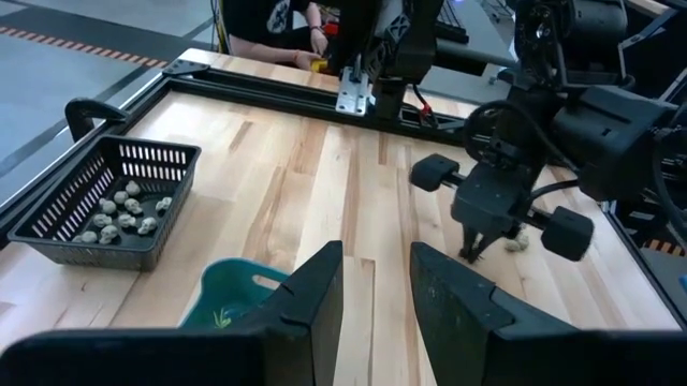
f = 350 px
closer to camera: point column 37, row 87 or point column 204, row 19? point column 37, row 87
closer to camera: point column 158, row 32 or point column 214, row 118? point column 214, row 118
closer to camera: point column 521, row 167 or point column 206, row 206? point column 521, row 167
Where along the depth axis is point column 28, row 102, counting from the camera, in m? about 1.81 metres
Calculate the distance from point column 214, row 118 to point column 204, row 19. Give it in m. about 3.08 metres
